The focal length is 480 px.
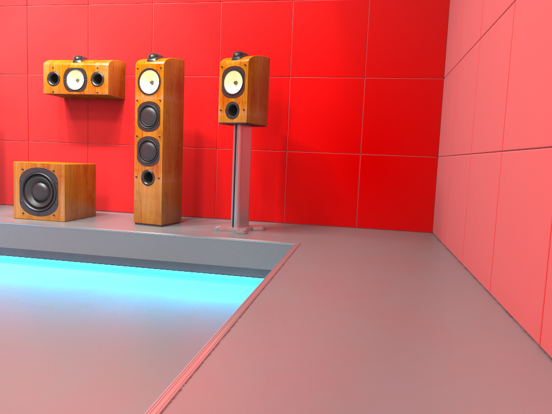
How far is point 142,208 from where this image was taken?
2.97 metres

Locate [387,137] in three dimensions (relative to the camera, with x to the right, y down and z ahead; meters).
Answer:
(0.73, -0.46, 3.16)

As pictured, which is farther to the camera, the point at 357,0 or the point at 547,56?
the point at 357,0

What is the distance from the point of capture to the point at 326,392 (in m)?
0.92

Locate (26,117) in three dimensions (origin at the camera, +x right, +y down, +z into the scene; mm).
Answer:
(-1901, -683, 3637)

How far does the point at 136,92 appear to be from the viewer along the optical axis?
291 cm

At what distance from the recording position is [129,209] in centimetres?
355

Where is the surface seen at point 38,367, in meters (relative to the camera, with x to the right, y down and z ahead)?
(-0.76, 0.51, 1.53)

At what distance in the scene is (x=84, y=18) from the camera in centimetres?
348

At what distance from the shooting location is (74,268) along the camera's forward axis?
2.84 meters

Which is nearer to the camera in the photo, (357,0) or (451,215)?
(451,215)

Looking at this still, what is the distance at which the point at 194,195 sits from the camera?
344cm

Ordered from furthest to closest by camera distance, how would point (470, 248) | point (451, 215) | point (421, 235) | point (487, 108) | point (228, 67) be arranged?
point (421, 235) > point (228, 67) > point (451, 215) > point (470, 248) > point (487, 108)

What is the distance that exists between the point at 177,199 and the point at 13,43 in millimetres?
1861

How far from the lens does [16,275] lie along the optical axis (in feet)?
8.59

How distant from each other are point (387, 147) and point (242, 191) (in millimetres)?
1028

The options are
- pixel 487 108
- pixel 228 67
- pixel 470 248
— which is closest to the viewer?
pixel 487 108

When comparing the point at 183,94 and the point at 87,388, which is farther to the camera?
the point at 183,94

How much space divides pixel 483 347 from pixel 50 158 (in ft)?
11.1

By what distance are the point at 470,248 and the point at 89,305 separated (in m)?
1.69

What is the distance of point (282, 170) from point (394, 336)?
2172 mm

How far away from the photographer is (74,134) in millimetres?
3575

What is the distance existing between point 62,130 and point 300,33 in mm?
1901
